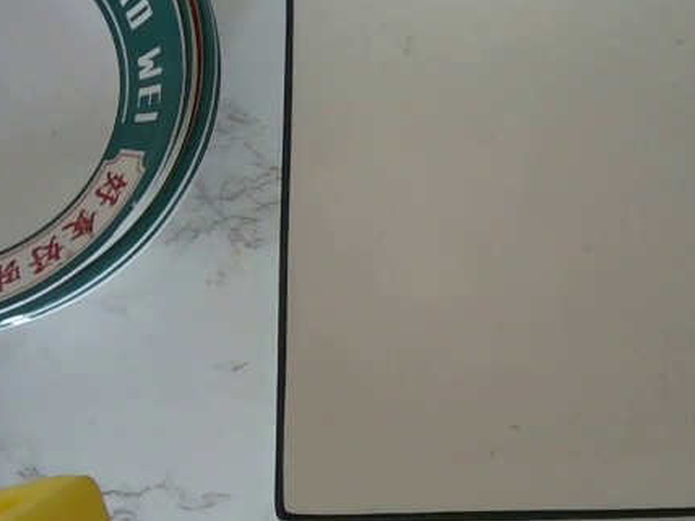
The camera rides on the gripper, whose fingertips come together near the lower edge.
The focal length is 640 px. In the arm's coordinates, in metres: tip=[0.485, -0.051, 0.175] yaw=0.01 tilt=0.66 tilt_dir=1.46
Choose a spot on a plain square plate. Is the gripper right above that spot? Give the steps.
Plain square plate: pixel (556, 224)
Where the gripper would land: (397, 452)
Offset right in the picture ≈ 0.066 m
Offset up in the picture ≈ 0.092 m
Picture right, in the arm's axes = (cos(yaw), sin(yaw)) = (cos(0.01), sin(0.01)) = (1.000, 0.010)
Picture up, in the arm's axes = (-sin(yaw), cos(yaw)) = (-0.010, 1.000)
Move = offset right · picture right + offset up · picture up = 0.066 · (1.000, 0.010) + 0.092 · (-0.010, 1.000) = (0.065, 0.093) m
Goal = tip + move = (0.485, -0.051) + (0.065, 0.093) = (0.550, 0.042) m
Length of the move = √(0.065² + 0.093²) = 0.113 m
Lined up (within 0.02 m)? 0.113 ≥ 0.02, so no
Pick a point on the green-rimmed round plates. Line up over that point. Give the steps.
Green-rimmed round plates: pixel (2, 93)
Where the gripper would land: (397, 452)
Offset right in the picture ≈ -0.148 m
Offset up in the picture ≈ 0.129 m
Picture right, in the arm's axes = (cos(yaw), sin(yaw)) = (cos(0.01), sin(0.01)) = (1.000, 0.010)
Picture up, in the arm's axes = (-sin(yaw), cos(yaw)) = (-0.010, 1.000)
Move = offset right · picture right + offset up · picture up = -0.148 · (1.000, 0.010) + 0.129 · (-0.010, 1.000) = (-0.149, 0.128) m
Goal = tip + move = (0.485, -0.051) + (-0.149, 0.128) = (0.336, 0.077) m
Length of the move = √((-0.149)² + 0.128²) = 0.196 m
Lined up to begin with (within 0.02 m)? 0.196 ≥ 0.02, so no
